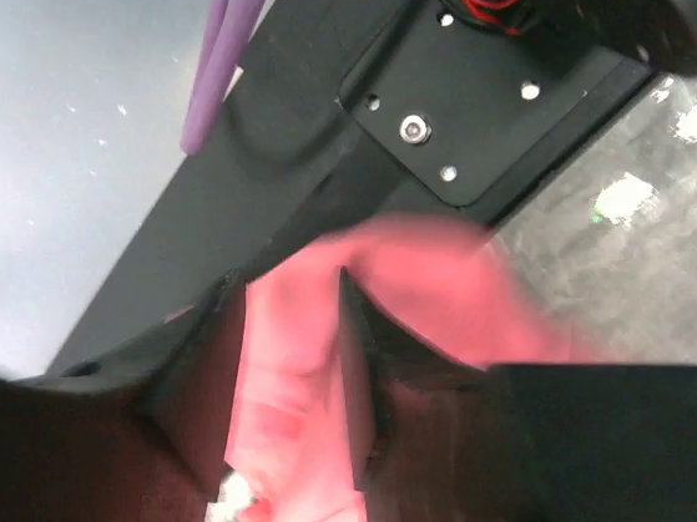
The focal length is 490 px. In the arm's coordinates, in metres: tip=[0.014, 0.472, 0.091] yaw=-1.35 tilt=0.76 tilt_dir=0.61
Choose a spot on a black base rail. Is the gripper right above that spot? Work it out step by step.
Black base rail: at (448, 86)
Going straight down, the gripper lands at: (352, 234)
Error right in the picture: about 0.039 m
Error up in the picture: about 0.062 m
Picture right, in the arm's axes = (cos(yaw), sin(yaw)) = (cos(-1.35), sin(-1.35)) = (0.219, -0.976)
Picture up, in the arm's axes = (-sin(yaw), cos(yaw)) = (0.976, 0.219)
Move = error right * picture right + error up * picture up = 0.039 * (0.219, -0.976) + 0.062 * (0.976, 0.219) = (0.069, -0.024) m
Goal = tip + move = (0.014, 0.472) + (0.069, -0.024) = (0.083, 0.448) m
Length of the move = sqrt(0.069^2 + (-0.024)^2) = 0.073 m
Lined up (within 0.02 m)? 0.073 >= 0.02, so no
